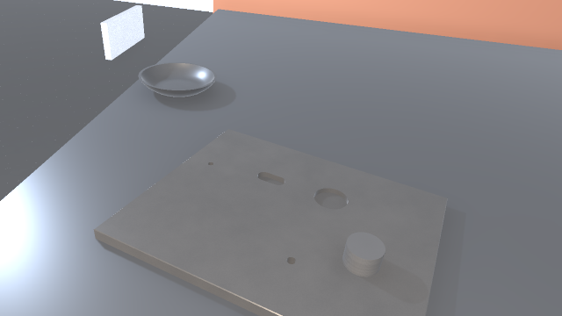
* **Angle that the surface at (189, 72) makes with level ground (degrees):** 42°
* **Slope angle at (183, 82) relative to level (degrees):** 1°
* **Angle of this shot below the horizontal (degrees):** 32°
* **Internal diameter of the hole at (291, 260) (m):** 0.006 m
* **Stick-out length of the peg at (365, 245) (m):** 0.015 m
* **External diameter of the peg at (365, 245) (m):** 0.025 m
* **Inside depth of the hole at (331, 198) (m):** 0.005 m
